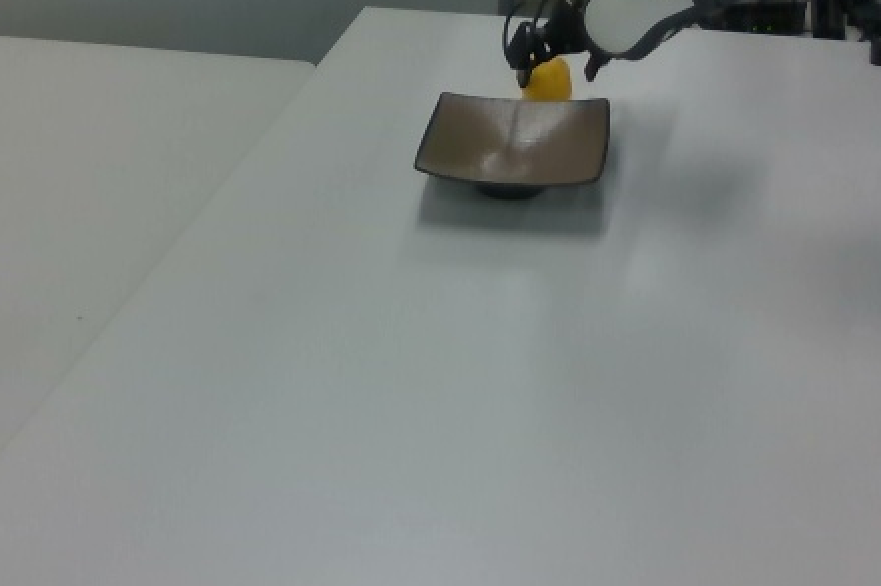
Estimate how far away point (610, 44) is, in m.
1.29
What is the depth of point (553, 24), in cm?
148.7
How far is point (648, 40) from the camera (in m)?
1.27
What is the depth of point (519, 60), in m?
1.53
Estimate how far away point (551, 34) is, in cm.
149.7
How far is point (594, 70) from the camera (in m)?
1.58
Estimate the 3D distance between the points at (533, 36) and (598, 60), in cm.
11.9
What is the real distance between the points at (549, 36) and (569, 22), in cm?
4.4
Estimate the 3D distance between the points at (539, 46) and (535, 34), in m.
0.04
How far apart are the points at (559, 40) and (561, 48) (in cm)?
1.0
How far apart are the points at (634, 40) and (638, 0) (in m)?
0.04
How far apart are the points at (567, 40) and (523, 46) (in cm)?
5.5
